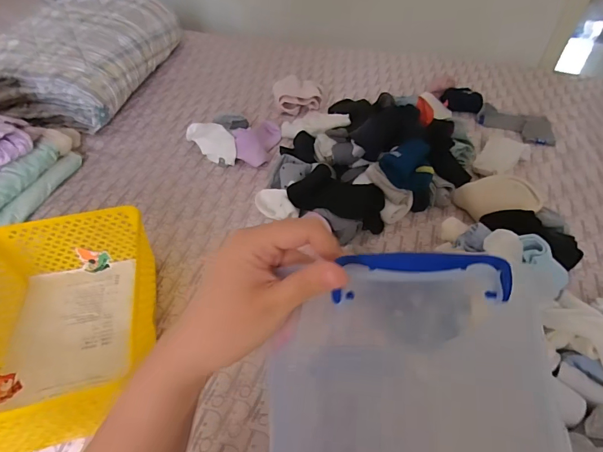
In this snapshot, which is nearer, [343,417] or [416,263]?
[416,263]

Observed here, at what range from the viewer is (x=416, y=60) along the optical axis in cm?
102.0

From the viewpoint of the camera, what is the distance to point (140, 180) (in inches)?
30.30

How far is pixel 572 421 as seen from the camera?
0.440 metres

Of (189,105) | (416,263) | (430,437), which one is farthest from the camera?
(189,105)

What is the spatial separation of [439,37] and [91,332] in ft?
5.098

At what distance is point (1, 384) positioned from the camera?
1.602 feet

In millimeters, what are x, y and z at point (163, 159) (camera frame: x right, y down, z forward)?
(-286, -138, 808)

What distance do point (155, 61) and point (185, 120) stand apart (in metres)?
0.244

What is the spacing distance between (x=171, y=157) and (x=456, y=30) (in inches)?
47.43

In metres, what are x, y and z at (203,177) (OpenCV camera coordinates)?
(-0.196, -0.098, 0.773)

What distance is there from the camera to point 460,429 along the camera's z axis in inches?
17.64

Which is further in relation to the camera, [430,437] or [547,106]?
[547,106]

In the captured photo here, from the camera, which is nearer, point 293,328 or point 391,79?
point 293,328

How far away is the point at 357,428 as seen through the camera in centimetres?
46.7

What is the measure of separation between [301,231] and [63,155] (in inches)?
28.07

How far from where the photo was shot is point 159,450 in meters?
0.236

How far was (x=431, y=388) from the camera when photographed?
47.6 cm

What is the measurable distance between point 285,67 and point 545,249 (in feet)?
2.648

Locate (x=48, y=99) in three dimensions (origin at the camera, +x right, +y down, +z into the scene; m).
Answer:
(-0.557, -0.279, 0.861)

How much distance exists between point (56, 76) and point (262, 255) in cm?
79.8

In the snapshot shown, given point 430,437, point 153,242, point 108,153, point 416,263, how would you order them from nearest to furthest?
point 416,263, point 430,437, point 153,242, point 108,153

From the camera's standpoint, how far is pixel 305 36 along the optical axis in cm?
175.2
